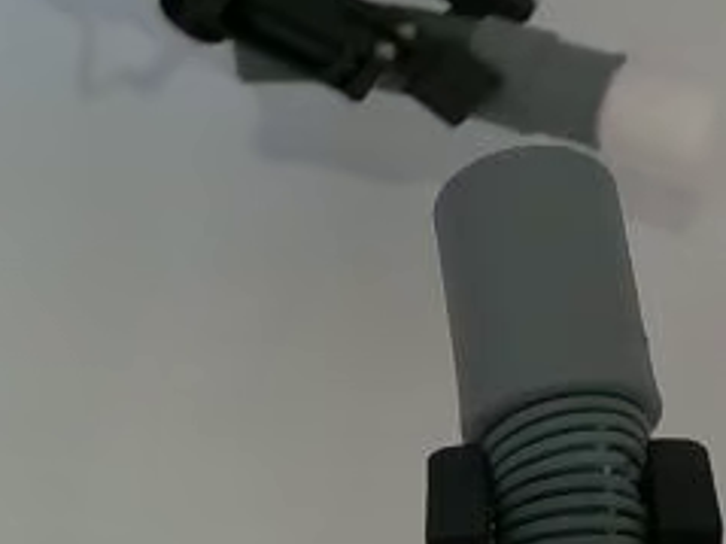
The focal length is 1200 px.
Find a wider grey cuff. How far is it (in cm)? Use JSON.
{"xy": [539, 284], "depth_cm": 17.2}
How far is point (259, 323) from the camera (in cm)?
33.5
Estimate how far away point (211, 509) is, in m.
0.29
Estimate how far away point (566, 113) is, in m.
0.29
